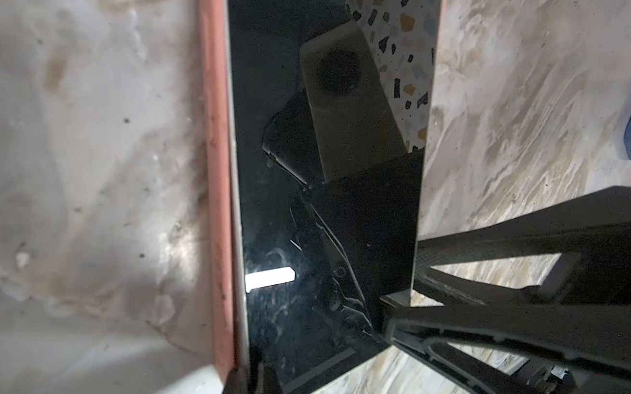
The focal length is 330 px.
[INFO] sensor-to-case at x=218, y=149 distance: 79 millimeters
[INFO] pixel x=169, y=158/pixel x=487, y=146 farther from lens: pixel x=487, y=146
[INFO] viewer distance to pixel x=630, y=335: 96 millimeters
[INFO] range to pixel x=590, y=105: 259 millimeters
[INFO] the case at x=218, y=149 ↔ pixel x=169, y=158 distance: 12 millimeters
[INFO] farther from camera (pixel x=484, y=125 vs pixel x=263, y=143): pixel x=484, y=125
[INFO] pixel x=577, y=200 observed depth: 133 millimeters
